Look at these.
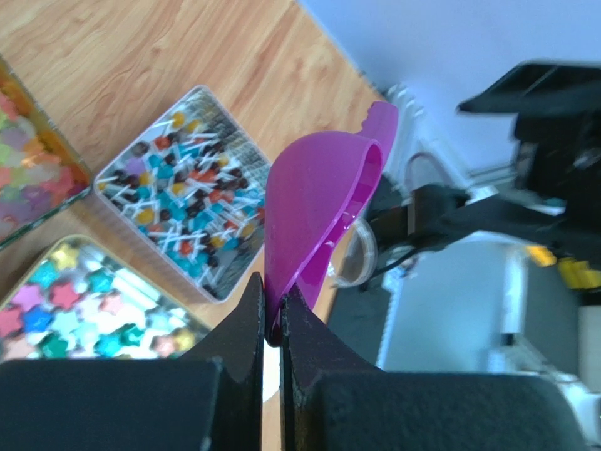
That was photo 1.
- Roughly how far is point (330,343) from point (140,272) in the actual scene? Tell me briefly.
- About 355 millimetres, straight-line.
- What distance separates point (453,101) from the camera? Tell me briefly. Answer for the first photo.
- It's roughly 812 millimetres from the lens.
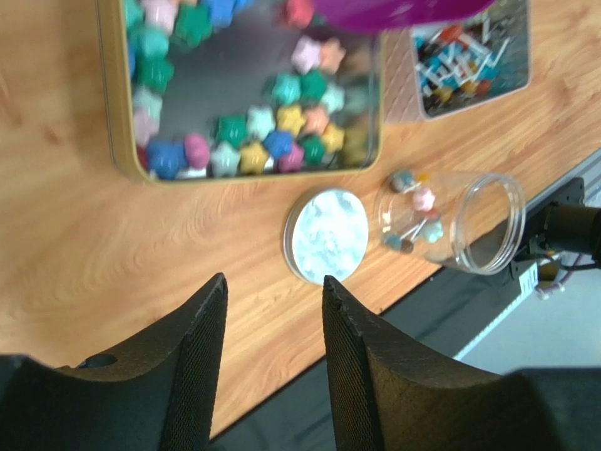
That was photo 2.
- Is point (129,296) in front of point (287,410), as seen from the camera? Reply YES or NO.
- YES.
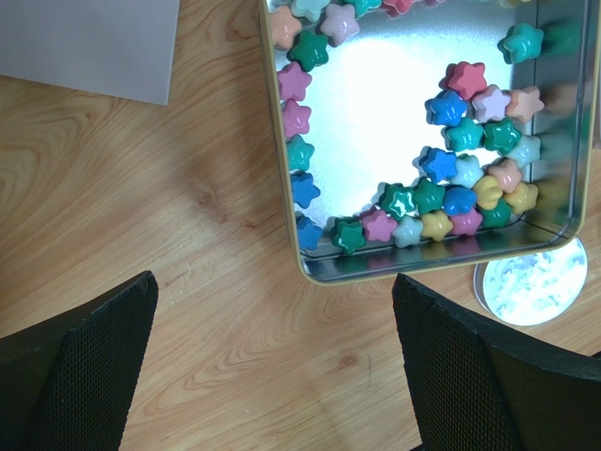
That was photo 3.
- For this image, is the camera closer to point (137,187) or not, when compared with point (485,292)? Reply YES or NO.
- YES.
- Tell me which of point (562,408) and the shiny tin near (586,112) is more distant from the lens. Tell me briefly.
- I think the shiny tin near (586,112).
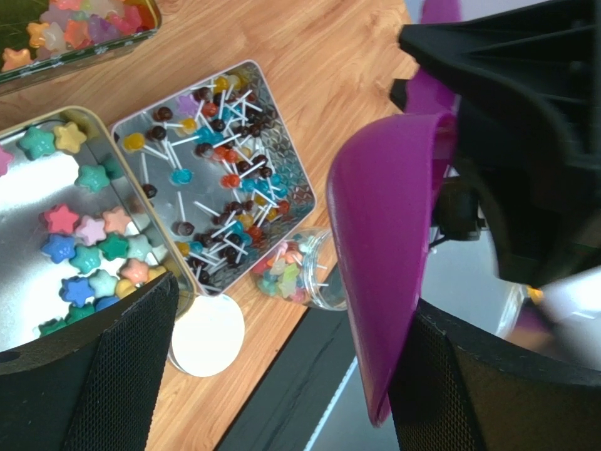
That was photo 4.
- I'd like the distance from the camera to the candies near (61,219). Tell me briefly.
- It's roughly 302 millimetres from the lens.
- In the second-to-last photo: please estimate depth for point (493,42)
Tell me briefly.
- Depth: 275 millimetres.
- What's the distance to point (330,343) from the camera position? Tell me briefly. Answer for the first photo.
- About 85 millimetres.
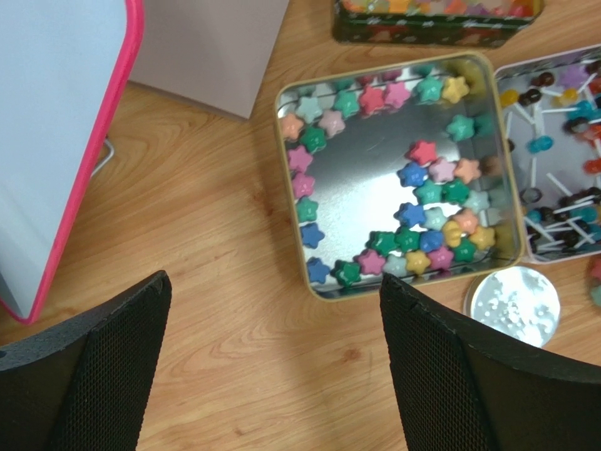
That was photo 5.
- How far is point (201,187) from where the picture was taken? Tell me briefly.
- Depth: 382 millimetres.
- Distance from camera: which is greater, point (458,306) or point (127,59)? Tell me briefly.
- It's point (458,306).
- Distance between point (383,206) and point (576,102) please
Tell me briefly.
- About 208 millimetres, straight-line.
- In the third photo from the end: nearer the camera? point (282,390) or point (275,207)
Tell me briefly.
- Point (275,207), it seems.
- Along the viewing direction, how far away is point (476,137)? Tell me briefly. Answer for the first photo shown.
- About 856 millimetres.
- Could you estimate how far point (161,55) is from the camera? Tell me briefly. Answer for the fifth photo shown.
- Maybe 352 millimetres.
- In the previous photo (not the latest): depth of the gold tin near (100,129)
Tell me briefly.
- That's 292 millimetres.
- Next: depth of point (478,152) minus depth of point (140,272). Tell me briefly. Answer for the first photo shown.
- About 484 millimetres.
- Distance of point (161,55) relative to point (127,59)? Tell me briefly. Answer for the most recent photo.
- Straight line: 199 millimetres.
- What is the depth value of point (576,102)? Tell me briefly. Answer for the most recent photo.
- Around 397 millimetres.
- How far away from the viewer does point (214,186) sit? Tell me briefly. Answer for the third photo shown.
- Around 284 millimetres.
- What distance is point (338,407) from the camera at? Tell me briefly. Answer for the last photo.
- About 390 millimetres.
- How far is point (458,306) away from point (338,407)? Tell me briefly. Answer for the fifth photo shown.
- Approximately 150 millimetres.
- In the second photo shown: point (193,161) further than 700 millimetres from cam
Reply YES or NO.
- NO.
